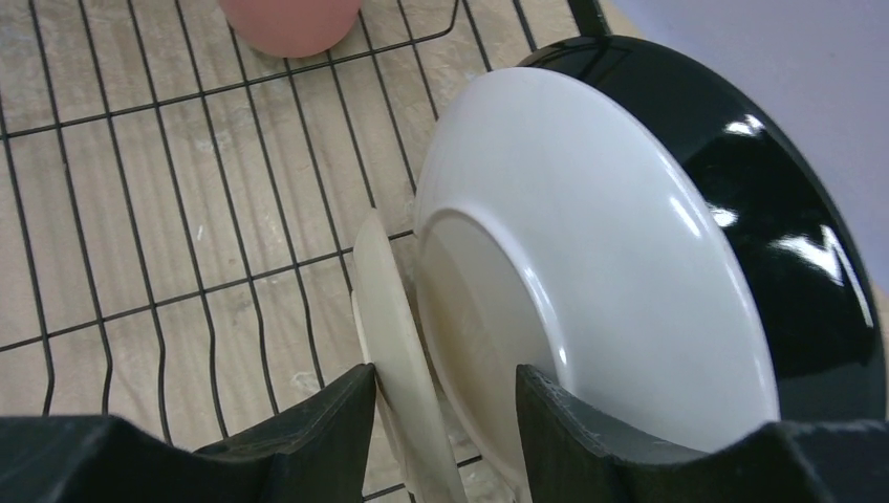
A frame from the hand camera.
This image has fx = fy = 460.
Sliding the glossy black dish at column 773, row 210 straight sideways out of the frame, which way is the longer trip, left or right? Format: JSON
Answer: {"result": "left"}
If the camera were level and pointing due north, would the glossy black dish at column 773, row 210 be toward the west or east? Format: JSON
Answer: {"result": "east"}
